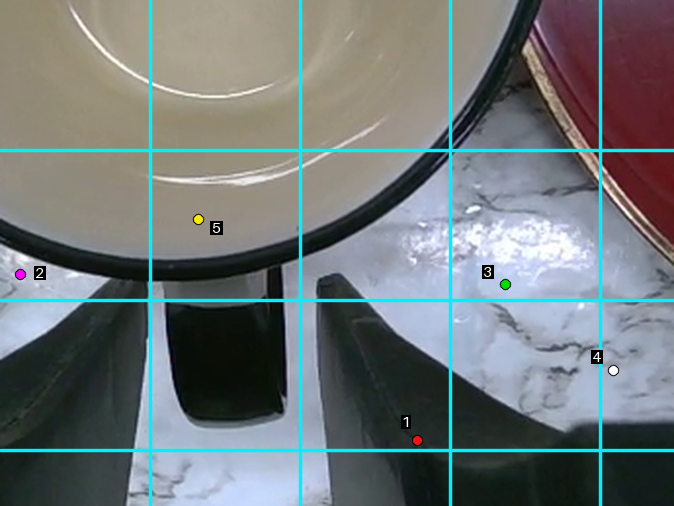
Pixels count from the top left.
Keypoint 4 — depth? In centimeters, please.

about 20.1 cm

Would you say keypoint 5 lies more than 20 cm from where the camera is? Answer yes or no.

no

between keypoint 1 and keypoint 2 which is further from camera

keypoint 2

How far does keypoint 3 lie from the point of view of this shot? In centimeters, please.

about 19.1 cm

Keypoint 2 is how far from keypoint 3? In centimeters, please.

about 11.8 cm

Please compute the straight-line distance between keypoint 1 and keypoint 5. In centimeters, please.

about 4.0 cm

